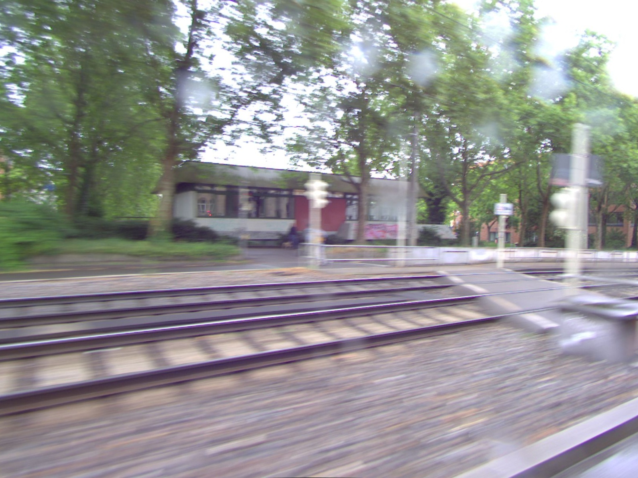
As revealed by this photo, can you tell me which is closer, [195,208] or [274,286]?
[274,286]

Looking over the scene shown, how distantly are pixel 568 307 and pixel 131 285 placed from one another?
771 cm

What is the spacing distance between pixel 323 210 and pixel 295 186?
126 inches

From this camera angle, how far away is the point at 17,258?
12.0 meters

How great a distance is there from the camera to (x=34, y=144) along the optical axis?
3320cm

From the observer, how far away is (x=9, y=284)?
700 cm

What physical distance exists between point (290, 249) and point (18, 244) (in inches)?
500

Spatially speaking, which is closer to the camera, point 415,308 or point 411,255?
point 415,308

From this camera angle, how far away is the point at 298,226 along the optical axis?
29.6m

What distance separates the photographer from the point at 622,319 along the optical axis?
456 cm

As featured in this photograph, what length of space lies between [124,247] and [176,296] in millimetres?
8416

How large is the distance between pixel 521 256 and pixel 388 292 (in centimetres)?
1630

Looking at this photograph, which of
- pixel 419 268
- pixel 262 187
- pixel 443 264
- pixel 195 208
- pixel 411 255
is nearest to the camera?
pixel 419 268

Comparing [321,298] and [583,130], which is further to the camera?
[321,298]

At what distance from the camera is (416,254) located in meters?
17.1

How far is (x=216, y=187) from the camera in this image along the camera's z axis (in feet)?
86.5

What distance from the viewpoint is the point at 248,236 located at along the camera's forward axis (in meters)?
24.6

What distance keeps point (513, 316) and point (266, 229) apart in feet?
74.1

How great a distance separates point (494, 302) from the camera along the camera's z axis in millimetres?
8037

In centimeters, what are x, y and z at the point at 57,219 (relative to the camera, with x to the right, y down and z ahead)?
(-908, -66, 1359)

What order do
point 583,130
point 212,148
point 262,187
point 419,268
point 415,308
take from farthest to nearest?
point 262,187 → point 212,148 → point 419,268 → point 415,308 → point 583,130

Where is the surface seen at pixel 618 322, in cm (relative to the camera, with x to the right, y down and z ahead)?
(354, 95, 465)

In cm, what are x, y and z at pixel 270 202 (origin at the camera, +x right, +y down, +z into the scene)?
(-405, -290, 3255)
